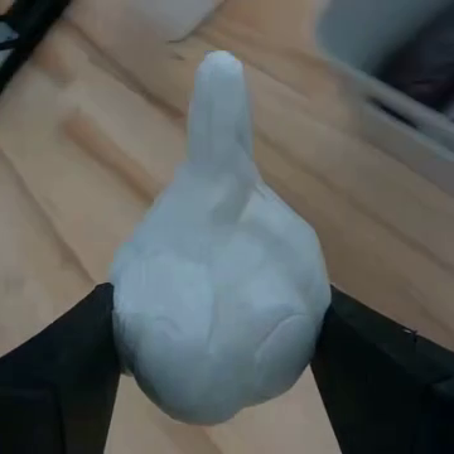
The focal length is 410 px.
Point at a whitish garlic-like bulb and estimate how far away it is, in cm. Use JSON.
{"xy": [215, 309], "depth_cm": 8.2}
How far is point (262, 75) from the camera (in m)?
0.307
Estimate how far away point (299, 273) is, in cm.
8.9
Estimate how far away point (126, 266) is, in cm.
9.6
